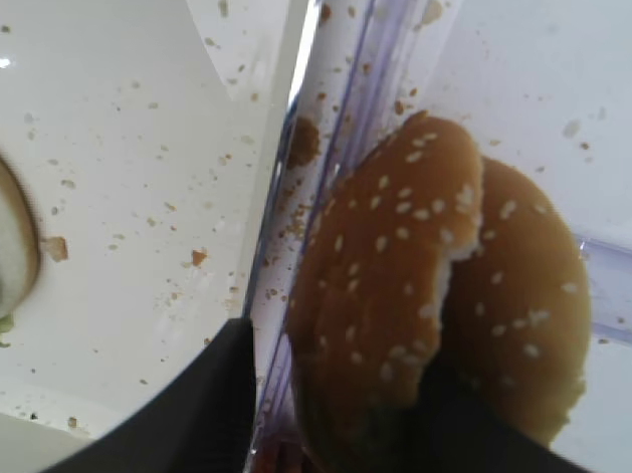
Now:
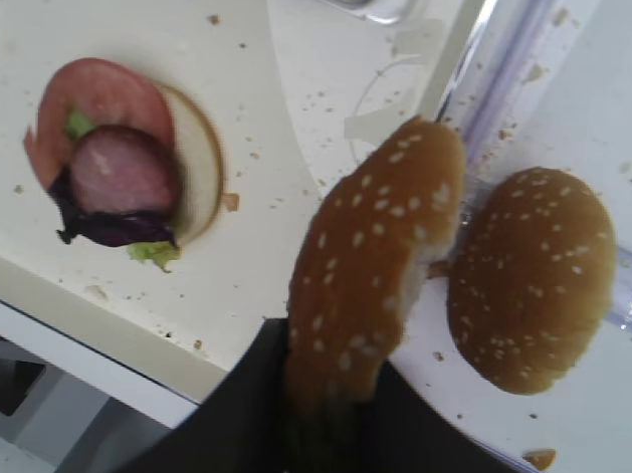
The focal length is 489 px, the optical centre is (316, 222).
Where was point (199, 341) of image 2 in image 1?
[73, 419]
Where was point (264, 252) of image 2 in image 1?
[121, 305]
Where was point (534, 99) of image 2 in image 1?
[435, 51]
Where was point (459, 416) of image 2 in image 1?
hidden
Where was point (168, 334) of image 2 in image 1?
[33, 416]
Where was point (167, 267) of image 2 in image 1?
[2, 340]
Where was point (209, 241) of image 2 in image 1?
[44, 301]
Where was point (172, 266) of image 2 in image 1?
[8, 338]
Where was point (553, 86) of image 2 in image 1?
[459, 28]
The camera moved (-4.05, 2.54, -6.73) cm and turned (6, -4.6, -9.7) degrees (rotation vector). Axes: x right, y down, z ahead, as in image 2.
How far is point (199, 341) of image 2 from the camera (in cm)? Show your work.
In image 1: (73, 419)
Lens distortion: small
Without the rotation = (73, 419) rotated by (-6, 4.6, 9.7) degrees = (77, 430)
Shift in x = 77 - 199 = -122 px
Pixels from centre = 77 - 316 = -239 px
Depth = (focal length × move right - pixels from centre × move ahead) / shift = (489 × (-4.05) - (-239) × (-6.73)) / (-122) = (-1980.45 - 1608.47) / (-122) = -3588.92 / (-122) = 29.4 cm
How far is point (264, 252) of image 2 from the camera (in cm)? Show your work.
In image 1: (121, 305)
Lens distortion: small
Without the rotation = (121, 305) rotated by (-6, 4.6, 9.7) degrees = (146, 325)
Shift in x = 146 - 264 = -118 px
Pixels from centre = 146 - 316 = -170 px
Depth = (focal length × move right - pixels from centre × move ahead) / shift = (489 × (-4.05) - (-170) × (-6.73)) / (-118) = (-1980.45 - 1144.1) / (-118) = -3124.55 / (-118) = 26.5 cm
